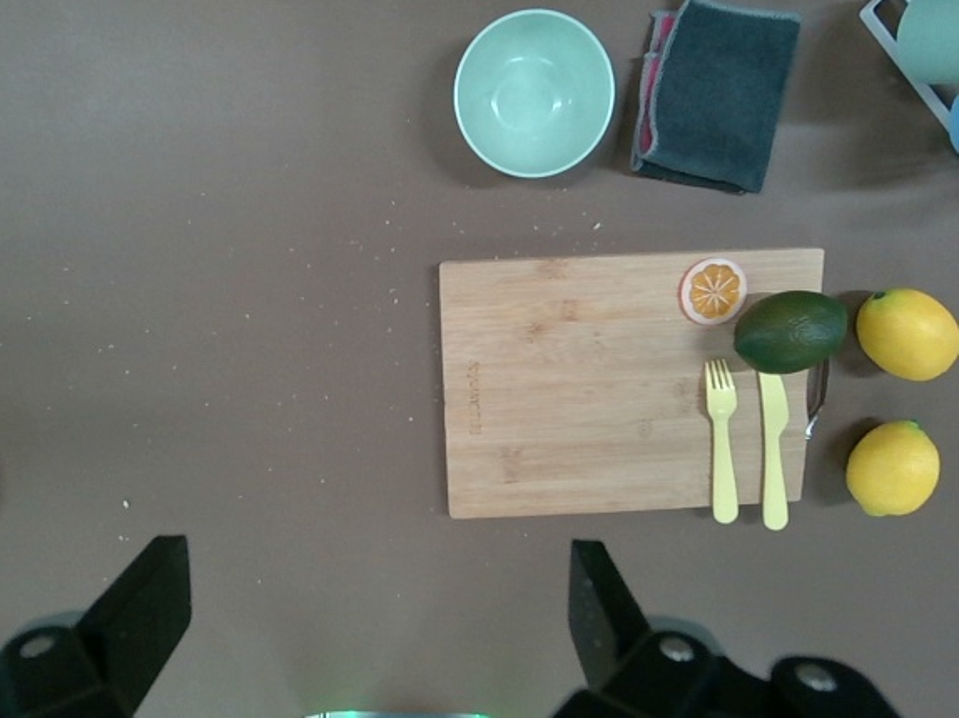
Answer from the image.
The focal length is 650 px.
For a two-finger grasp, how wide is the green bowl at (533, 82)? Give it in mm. Approximately 118 mm.
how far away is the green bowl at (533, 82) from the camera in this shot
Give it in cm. Approximately 51.1 cm.
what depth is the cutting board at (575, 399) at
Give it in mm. Approximately 573 mm.
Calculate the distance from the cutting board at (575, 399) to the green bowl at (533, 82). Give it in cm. Approximately 27.0 cm.
